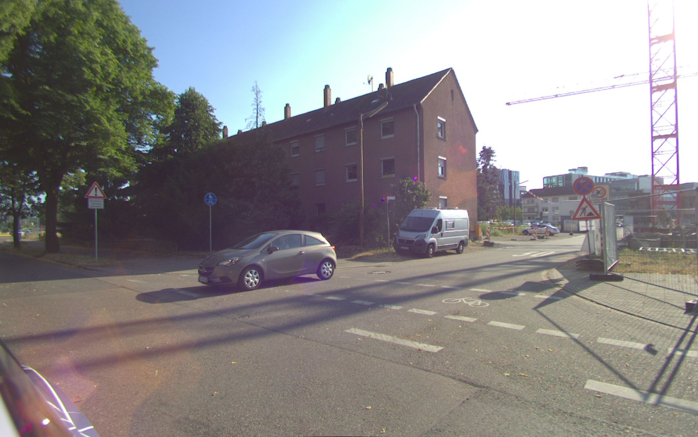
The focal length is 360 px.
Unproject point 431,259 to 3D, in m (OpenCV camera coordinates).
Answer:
(4.30, 2.00, 17.75)

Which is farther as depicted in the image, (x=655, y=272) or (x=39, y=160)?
(x=39, y=160)

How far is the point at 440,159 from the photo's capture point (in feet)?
84.5

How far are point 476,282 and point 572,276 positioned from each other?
3059 millimetres

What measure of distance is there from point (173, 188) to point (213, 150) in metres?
3.62

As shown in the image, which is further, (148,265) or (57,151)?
(57,151)

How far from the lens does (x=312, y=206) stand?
101 ft

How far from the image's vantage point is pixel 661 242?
758 inches

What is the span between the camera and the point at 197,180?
69.5 feet

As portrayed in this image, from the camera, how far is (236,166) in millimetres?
20293

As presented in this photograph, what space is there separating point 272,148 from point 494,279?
49.8ft

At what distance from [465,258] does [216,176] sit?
1440cm

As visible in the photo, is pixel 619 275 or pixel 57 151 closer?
pixel 619 275

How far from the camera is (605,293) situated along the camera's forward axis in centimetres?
753

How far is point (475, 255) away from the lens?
19.9 metres

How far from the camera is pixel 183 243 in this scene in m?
21.8

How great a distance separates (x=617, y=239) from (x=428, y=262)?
6831 mm

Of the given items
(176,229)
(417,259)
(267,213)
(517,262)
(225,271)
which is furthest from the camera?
(176,229)

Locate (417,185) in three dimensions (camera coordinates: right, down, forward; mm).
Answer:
(4462, -1857, 21988)

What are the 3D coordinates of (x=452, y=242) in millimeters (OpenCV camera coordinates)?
(6001, 1355, 20008)

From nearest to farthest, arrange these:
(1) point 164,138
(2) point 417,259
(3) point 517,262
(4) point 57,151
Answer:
(3) point 517,262 < (2) point 417,259 < (4) point 57,151 < (1) point 164,138

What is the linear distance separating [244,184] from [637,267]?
63.6ft

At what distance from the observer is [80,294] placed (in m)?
8.29
